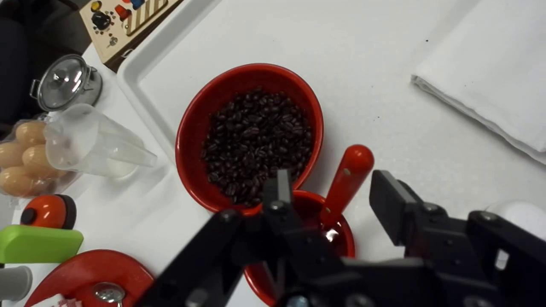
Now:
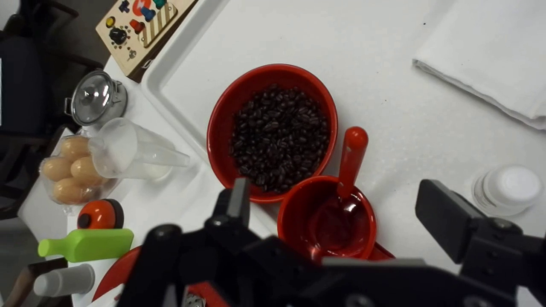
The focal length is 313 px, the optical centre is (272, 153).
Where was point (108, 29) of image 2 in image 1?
[92, 13]
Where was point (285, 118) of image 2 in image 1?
[266, 125]
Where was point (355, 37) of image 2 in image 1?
[352, 47]
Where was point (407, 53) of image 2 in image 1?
[406, 69]
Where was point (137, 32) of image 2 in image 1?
[122, 19]
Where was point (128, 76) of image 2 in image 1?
[105, 63]
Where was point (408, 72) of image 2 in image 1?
[405, 89]
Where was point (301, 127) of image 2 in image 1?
[283, 136]
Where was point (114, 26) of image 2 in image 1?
[99, 11]
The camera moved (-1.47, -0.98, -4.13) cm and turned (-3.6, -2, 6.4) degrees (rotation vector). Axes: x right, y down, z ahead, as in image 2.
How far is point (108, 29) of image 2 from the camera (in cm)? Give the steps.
In image 1: (92, 13)
Lens distortion: small
With the camera's turn undone = (92, 13) rotated by (3.6, 2, -6.4) degrees = (86, 13)
Disparity in x = 86 - 108 = -22 px
Pixels from centre = 86 - 272 = -186 px
Depth = (focal length × move right - pixels from centre × move ahead) / disparity = (313 × (-1.47) - (-186) × (-4.13)) / (-22) = (-460.11 - 768.18) / (-22) = -1228.29 / (-22) = 55.8 cm
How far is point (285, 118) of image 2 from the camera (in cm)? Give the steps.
In image 1: (266, 125)
Lens distortion: small
With the camera's turn undone = (266, 125) rotated by (3.6, 2, -6.4) degrees = (273, 105)
Disparity in y = 105 - 118 = -13 px
Pixels from centre = 105 - 153 = -48 px
Depth = (focal length × move down - pixels from centre × move ahead) / disparity = (313 × (-0.98) - (-48) × (-4.13)) / (-13) = (-306.74 - 198.24) / (-13) = -504.98 / (-13) = 38.8 cm
